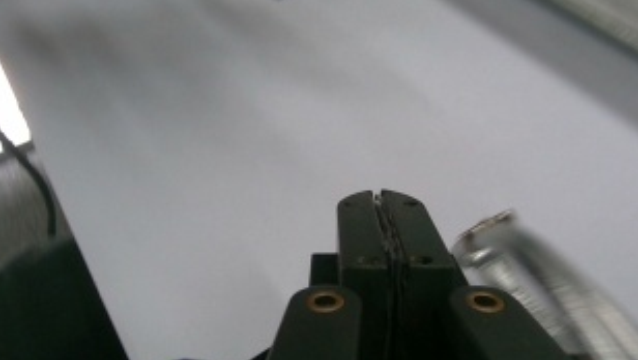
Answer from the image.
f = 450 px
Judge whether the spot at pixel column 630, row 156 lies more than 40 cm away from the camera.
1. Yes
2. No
2

